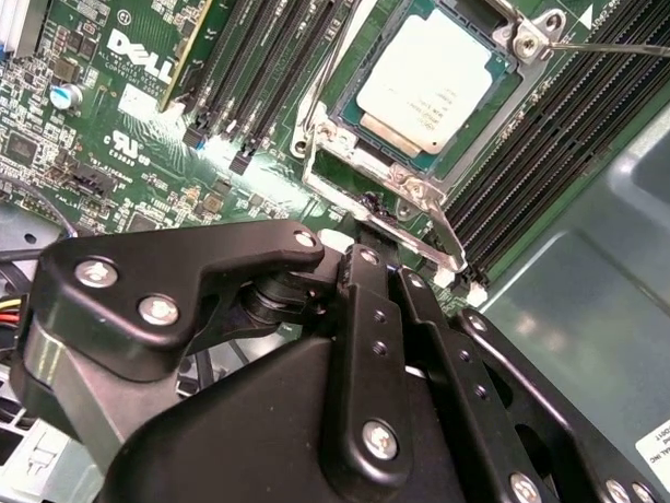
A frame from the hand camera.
In this picture, how far from the camera is the point at (x=649, y=133)?
(A) 184 mm
(B) 353 mm
A

In this picture, how far from the camera is the cpu cover seen at (x=424, y=194)?
(A) 193 mm
(B) 601 mm
(C) 341 mm
A

In this picture, how far from the camera is the point at (x=353, y=98)?
(A) 426 mm
(B) 172 mm
(C) 271 mm
(D) 670 mm
B

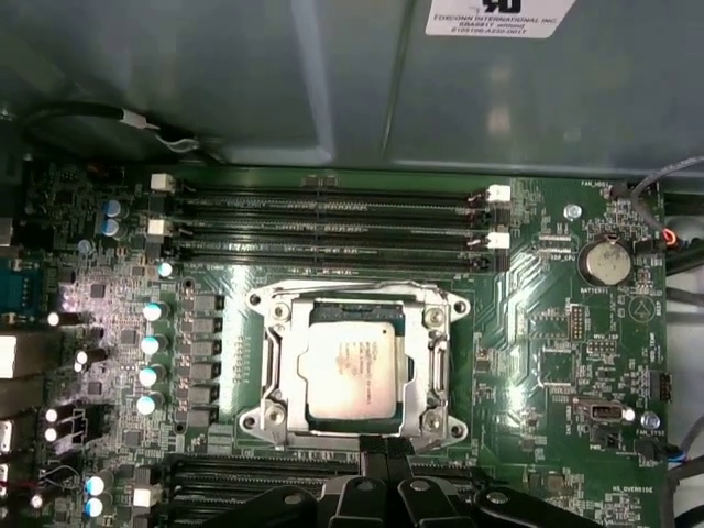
In this picture, how far from the camera is the thin square silvery cpu cover seen at (x=279, y=358)?
(A) 96 mm
(B) 194 mm
(C) 137 mm
B

In this picture, how far from the camera is the point at (x=592, y=296)?
(A) 200 mm
(B) 808 mm
(C) 508 mm
(D) 319 mm
A

In this picture, how far from the camera is the point at (x=67, y=439)?
(A) 195 mm
(B) 280 mm
(C) 573 mm
(D) 400 mm
A

